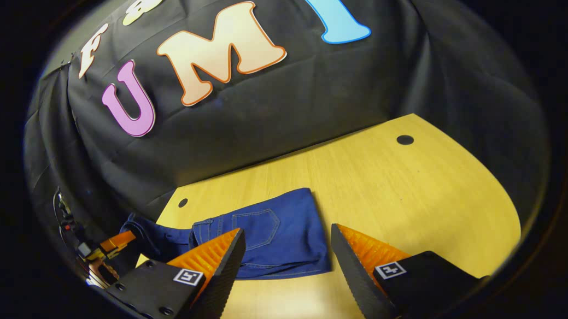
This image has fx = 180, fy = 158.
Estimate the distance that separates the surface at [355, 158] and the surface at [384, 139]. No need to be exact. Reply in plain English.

I get 5 inches.

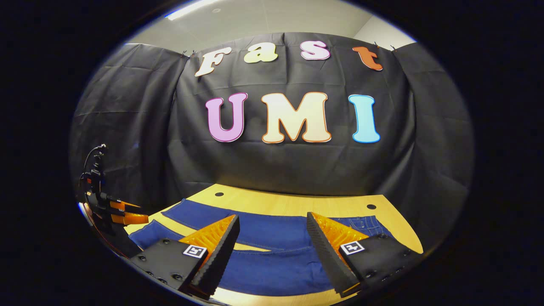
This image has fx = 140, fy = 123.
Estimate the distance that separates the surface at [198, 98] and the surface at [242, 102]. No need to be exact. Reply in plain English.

I get 15 inches.

